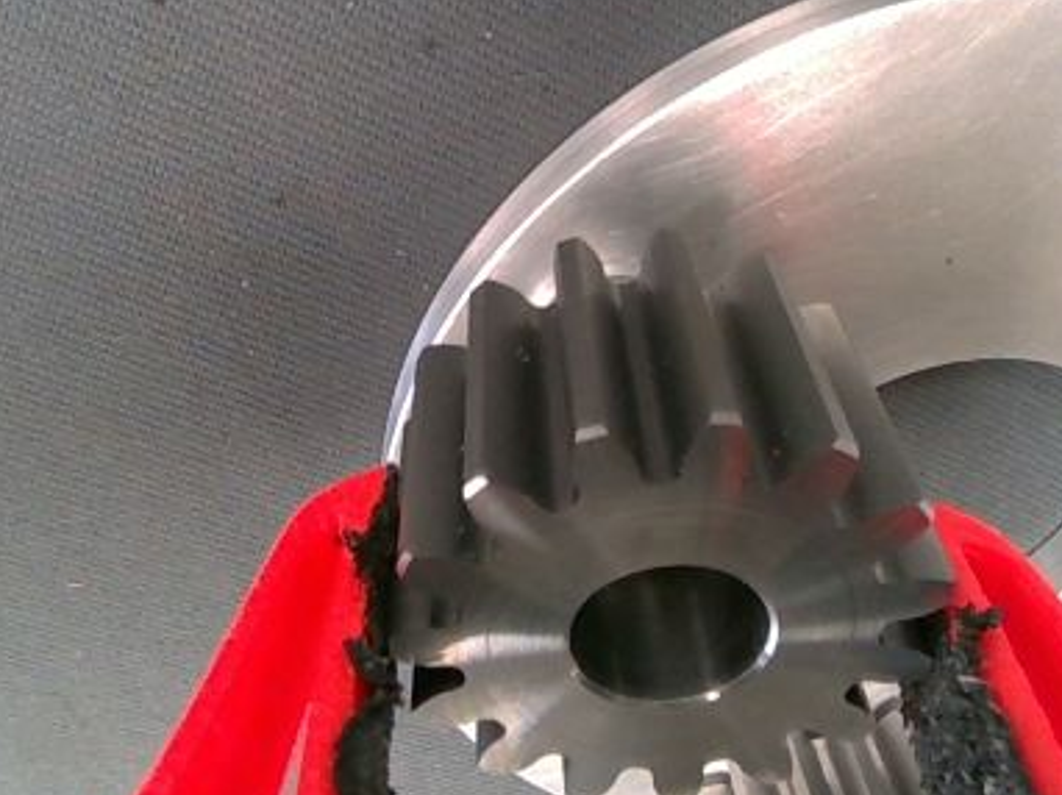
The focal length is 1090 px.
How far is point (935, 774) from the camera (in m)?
0.078
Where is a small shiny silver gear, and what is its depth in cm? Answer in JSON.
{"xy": [665, 548], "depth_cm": 7.3}
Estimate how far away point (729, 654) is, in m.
0.081
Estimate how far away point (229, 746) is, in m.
0.064
